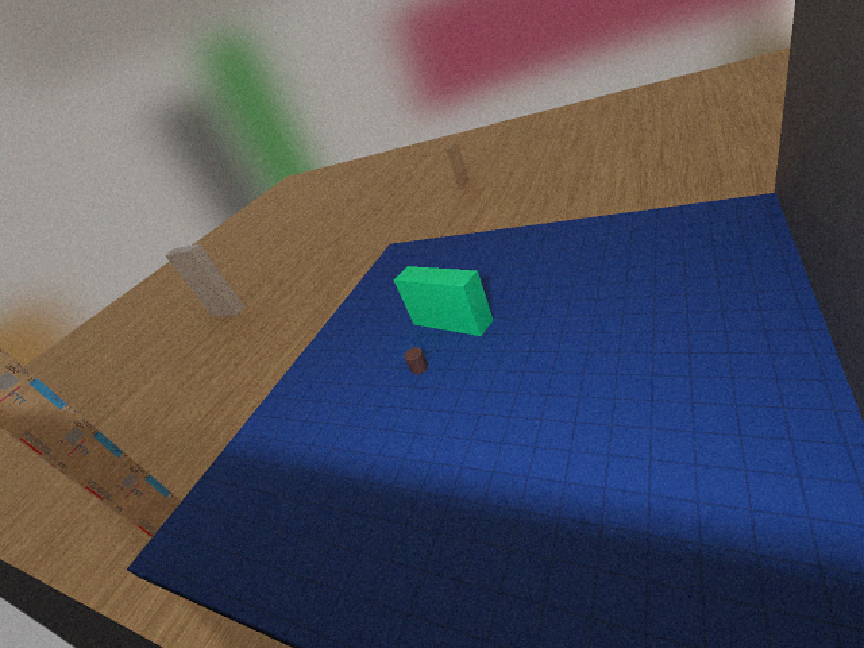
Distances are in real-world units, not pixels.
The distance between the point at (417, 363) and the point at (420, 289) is 15 cm.
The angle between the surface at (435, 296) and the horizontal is 90 degrees.
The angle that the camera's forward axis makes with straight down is 56 degrees.
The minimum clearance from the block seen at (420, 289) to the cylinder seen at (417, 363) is 9 cm.
